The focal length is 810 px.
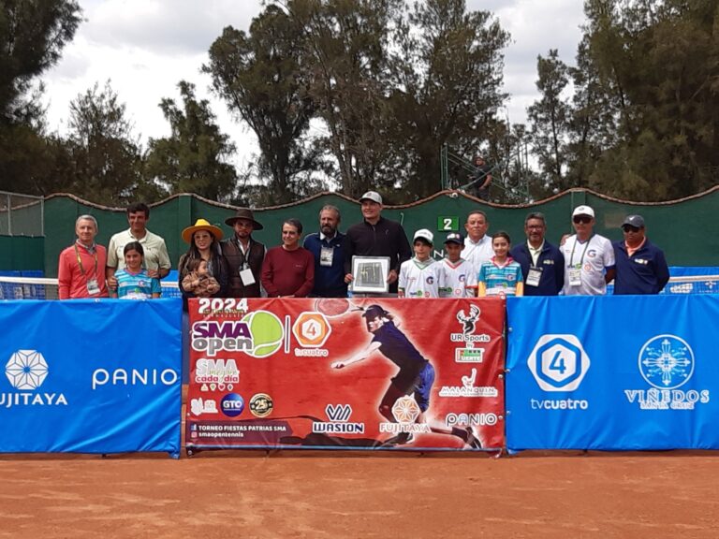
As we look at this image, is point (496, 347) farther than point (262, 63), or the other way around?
point (262, 63)

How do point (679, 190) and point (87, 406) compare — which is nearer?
point (87, 406)

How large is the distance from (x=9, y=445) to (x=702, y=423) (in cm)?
586

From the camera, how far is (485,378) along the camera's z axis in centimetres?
694

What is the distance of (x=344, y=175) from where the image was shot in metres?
48.3

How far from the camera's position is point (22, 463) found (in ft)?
22.2

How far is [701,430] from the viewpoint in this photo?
6.83m

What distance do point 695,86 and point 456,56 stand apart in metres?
14.0

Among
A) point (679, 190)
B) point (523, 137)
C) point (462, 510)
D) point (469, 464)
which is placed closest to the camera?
point (462, 510)

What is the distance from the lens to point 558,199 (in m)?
17.9

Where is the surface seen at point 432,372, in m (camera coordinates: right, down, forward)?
(0.63, 0.88, 6.94)

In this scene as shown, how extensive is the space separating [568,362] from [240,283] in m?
3.15

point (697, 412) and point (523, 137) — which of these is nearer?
point (697, 412)

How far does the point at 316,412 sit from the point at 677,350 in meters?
3.09

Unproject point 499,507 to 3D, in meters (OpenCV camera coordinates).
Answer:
(0.92, 1.57, 5.37)

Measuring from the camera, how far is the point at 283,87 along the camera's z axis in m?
49.8

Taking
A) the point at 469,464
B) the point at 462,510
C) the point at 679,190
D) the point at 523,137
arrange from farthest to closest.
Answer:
1. the point at 523,137
2. the point at 679,190
3. the point at 469,464
4. the point at 462,510

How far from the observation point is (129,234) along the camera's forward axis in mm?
8094

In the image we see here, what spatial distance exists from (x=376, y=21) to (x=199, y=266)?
43116 mm

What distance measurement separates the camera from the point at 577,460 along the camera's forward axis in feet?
22.0

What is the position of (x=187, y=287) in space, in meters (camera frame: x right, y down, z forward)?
(-1.57, 0.17, 7.45)

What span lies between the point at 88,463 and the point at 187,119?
44.4 metres

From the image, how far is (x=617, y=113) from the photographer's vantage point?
148 ft
